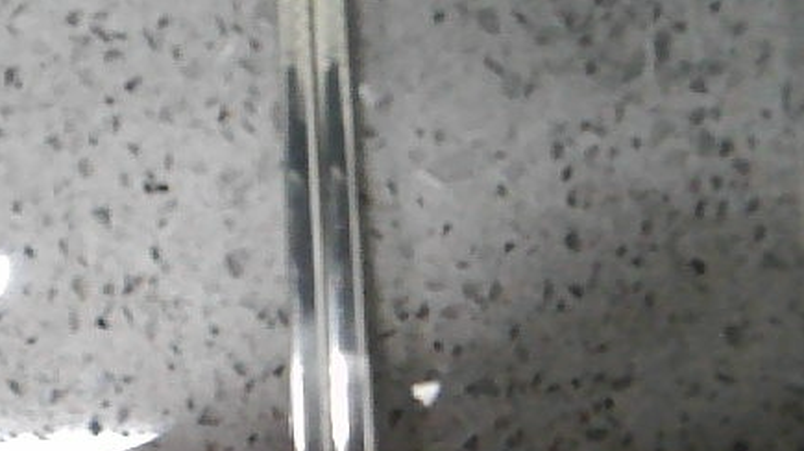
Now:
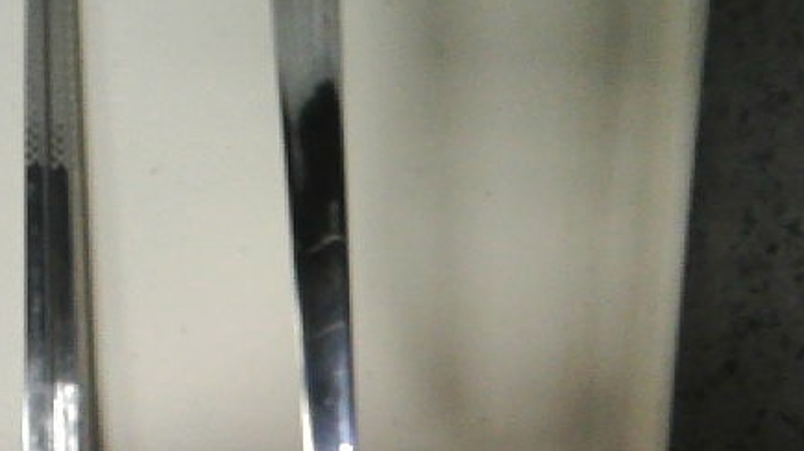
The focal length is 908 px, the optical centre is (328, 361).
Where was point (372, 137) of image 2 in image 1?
out of view
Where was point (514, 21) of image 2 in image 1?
out of view
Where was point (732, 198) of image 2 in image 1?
out of view
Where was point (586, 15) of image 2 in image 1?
out of view
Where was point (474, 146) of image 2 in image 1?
out of view
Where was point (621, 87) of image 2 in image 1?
out of view
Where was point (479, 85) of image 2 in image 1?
out of view
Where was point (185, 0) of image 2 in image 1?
out of view
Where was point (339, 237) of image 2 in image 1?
moved
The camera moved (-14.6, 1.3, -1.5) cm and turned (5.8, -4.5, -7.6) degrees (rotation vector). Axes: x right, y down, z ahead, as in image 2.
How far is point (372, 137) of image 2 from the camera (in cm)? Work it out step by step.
Match in image 1: out of view, so can't triangulate
Depth ≈ 14.6 cm
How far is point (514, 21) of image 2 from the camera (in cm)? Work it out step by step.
Match in image 1: out of view, so can't triangulate
Depth ≈ 14.3 cm
